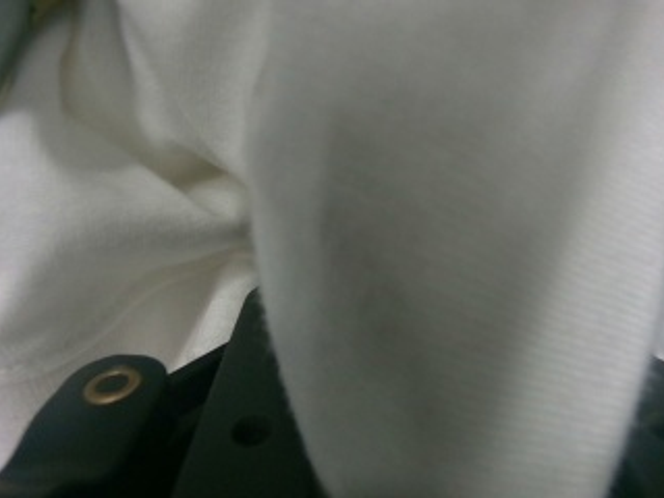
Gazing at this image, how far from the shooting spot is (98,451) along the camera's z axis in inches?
2.22

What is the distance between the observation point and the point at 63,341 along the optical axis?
11.0 centimetres

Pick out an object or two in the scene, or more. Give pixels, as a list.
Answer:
- cloth (469,237)

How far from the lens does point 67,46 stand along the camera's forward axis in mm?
113

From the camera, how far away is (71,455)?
56mm

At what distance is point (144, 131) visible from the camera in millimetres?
115

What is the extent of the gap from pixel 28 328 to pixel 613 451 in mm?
117

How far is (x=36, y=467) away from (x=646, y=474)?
0.069m

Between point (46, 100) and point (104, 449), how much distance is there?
9.2 cm

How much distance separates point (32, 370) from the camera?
109mm

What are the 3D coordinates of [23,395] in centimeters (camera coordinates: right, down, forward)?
(-7.0, 3.4, 10.9)

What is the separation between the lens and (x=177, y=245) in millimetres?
114

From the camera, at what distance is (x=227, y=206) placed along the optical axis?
0.376ft

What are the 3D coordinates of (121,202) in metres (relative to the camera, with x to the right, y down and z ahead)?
(-0.049, -0.011, 0.109)
